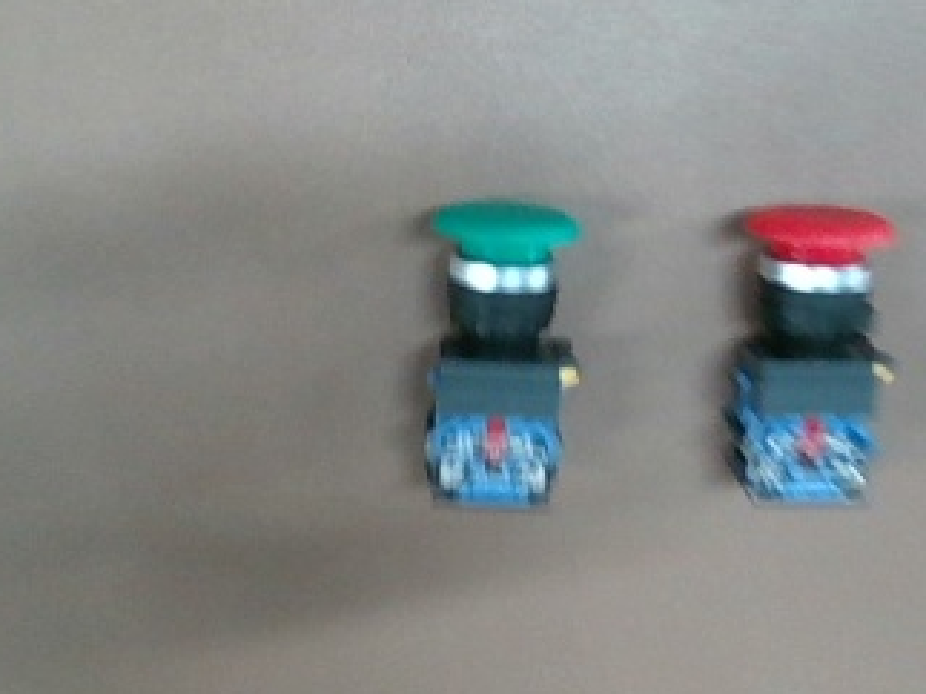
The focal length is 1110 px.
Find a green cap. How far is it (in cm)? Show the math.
Location: (497, 230)
Opposite edges: (440, 233), (577, 233)
Apparent size = 577 - 440 = 137 px
Real size: about 3.5 cm
Distance from the camera = focal length * real size / apparent size = 1110 * 3.5 / 137 = 28.4 cm
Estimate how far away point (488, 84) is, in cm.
29.4
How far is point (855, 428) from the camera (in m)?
0.30
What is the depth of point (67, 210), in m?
0.30
